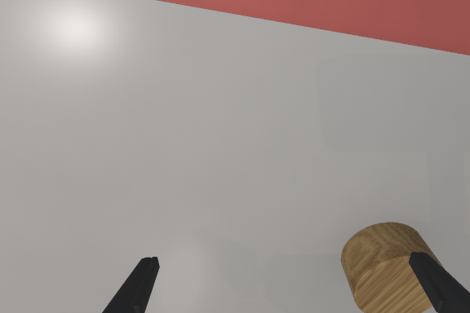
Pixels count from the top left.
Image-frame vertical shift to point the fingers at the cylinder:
down
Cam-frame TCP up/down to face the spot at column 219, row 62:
up
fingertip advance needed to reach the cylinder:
1.0 cm
